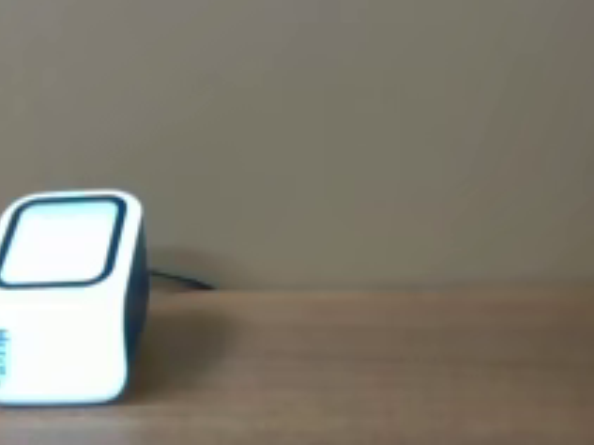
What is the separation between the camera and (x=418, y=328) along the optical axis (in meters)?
0.566

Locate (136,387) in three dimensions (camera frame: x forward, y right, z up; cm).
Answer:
(51.5, -9.2, -9.5)

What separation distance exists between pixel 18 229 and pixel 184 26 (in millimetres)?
164

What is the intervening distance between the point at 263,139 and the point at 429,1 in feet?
0.438

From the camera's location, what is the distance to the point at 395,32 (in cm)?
57.7

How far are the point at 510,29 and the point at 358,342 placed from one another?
21.0cm

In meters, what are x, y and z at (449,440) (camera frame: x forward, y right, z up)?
(0.449, 0.075, -0.109)

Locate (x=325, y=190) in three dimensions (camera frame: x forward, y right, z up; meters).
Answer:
(0.616, 0.018, 0.020)

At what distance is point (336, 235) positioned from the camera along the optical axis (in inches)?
24.64

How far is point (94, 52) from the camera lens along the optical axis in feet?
1.949

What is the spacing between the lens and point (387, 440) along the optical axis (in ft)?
1.482

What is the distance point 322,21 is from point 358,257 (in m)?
0.159

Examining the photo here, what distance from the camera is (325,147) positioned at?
606mm

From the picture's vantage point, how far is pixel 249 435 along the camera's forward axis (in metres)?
0.464

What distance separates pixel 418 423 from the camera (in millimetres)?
464

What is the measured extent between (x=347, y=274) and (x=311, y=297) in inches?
1.27

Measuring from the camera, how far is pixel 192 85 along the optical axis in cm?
59.8
